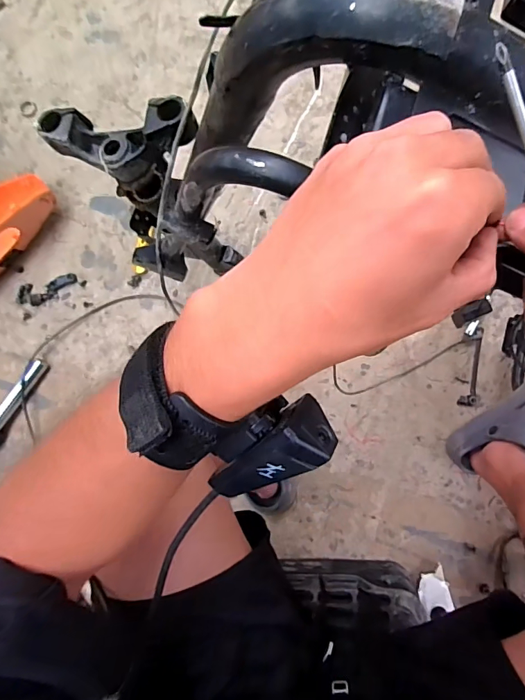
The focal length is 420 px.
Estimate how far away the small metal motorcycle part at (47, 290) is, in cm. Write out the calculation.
Edges: (16, 298), (77, 282)
Physical size ≈ 11.8 cm
Apparent size = √((77 - 16)² + (298 - 282)²) = 63 px
Distance = focal length · physical size / apparent size = 420 · 11.8 / 63 = 78.7 cm
